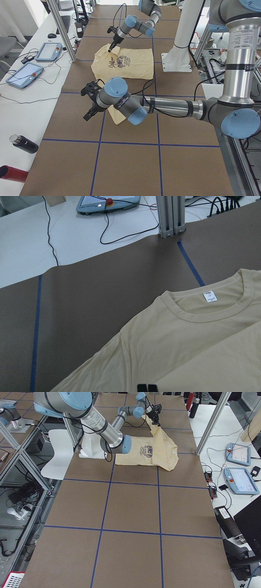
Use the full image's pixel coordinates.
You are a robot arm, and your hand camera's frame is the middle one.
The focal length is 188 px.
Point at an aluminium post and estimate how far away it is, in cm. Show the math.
Location: (171, 216)
Edges: (159, 217), (185, 216)
Size in the image = √((185 − 159)² + (217 − 216)²) = 26 px
Actual size ≈ 6.7 cm
Depth = focal length × actual size ÷ size in the image = 188 × 6.7 ÷ 26 = 48.4 cm
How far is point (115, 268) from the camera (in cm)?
49.9
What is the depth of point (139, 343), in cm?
37.2
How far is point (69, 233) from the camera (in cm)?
82.1
